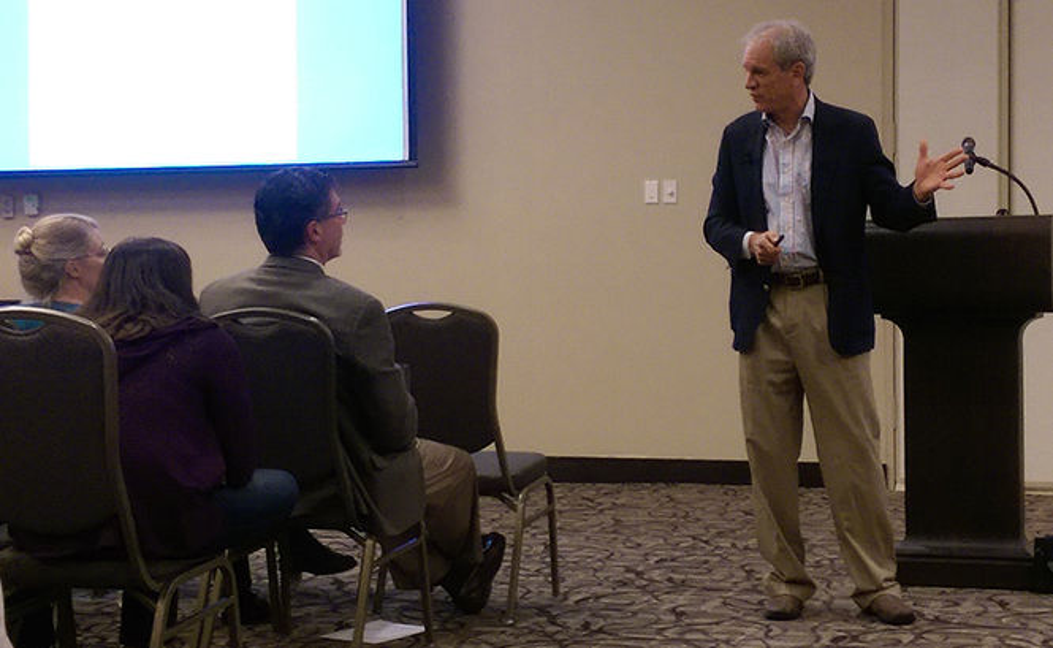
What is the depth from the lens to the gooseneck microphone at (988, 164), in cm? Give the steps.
Edge pixels: (960, 146), (1039, 214)
True size parallel to the image plane ~ 26.6 cm
Size in the image = sqrt((1039 - 960)**2 + (214 - 146)**2) = 104 px
Focal length ~ 1380 px
Distance from the camera = focal length * true size / size in the image = 1380 * 26.6 / 104 = 353.0 cm
